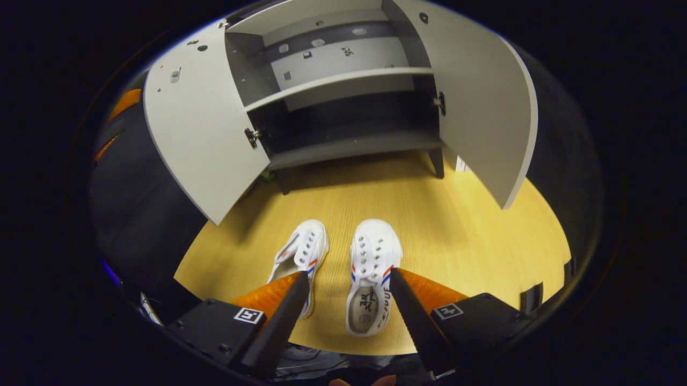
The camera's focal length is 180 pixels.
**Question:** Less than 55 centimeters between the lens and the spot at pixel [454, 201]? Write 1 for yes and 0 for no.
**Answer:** 1

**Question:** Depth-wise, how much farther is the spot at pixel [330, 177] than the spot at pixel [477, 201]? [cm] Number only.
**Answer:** 22.0

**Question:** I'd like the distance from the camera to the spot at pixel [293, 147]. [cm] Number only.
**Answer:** 51.3

